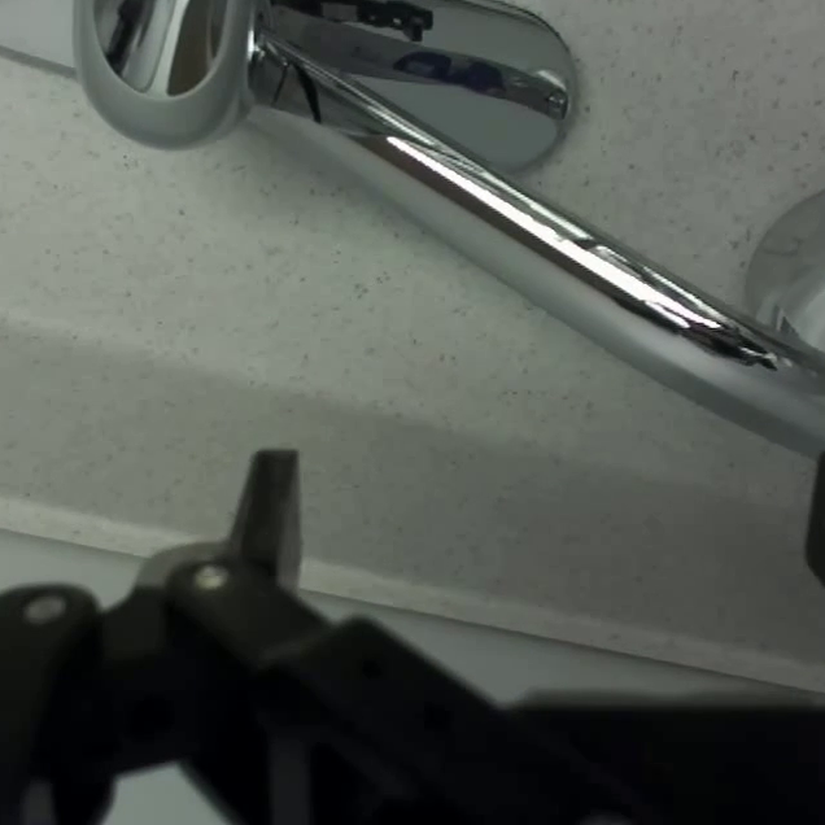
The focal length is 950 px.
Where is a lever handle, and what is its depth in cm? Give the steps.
Pixel: (169, 107)
Edge pixels: (73, 13), (254, 21)
Size in the image = √((254 − 73)² + (21 − 13)²) = 181 px
Real size ≈ 4.0 cm
Distance from the camera = focal length × real size / size in the image = 950 × 4.0 / 181 = 21.0 cm
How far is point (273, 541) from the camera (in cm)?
12.7
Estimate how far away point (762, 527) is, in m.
0.411
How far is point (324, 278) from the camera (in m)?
0.367
